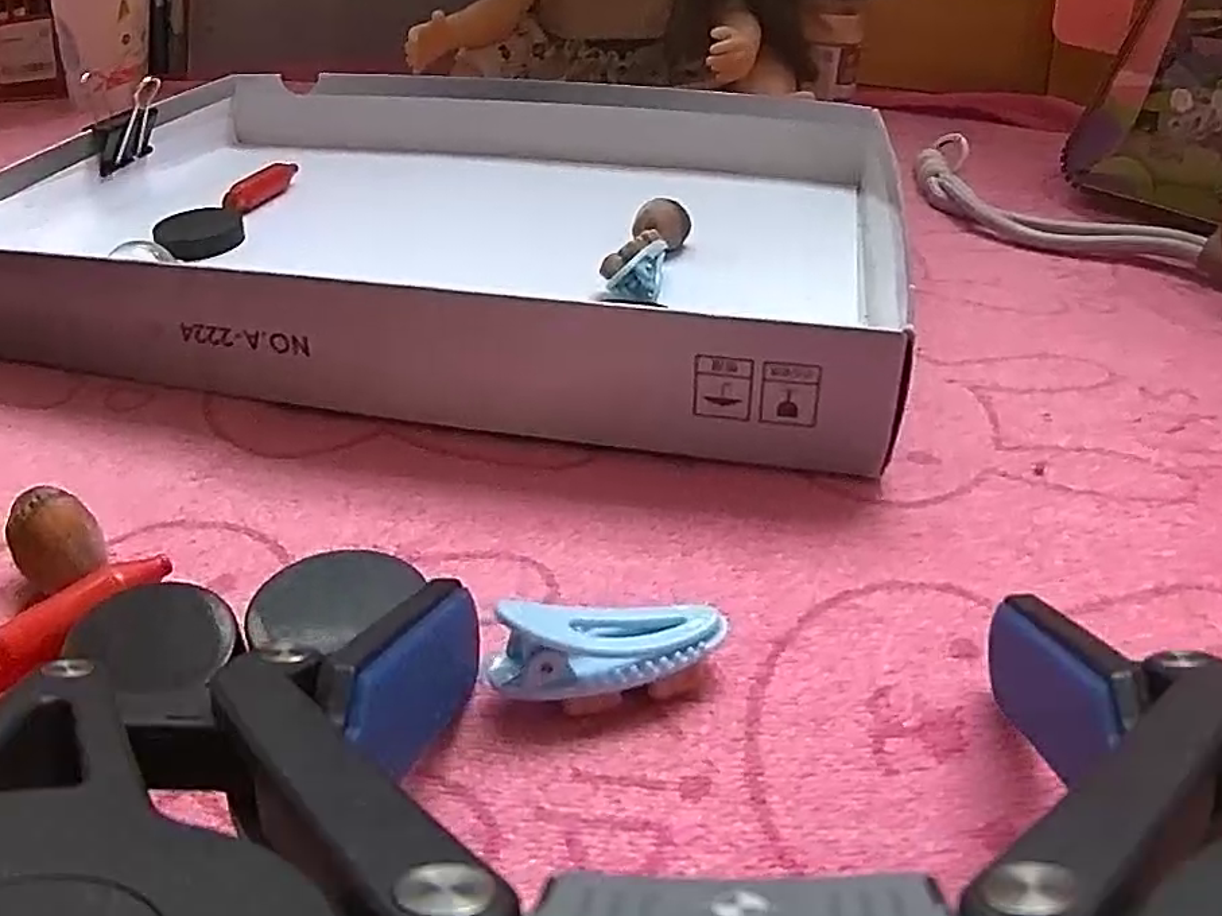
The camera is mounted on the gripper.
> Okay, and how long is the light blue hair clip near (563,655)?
3.3 cm
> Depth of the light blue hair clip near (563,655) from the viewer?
14.5 cm
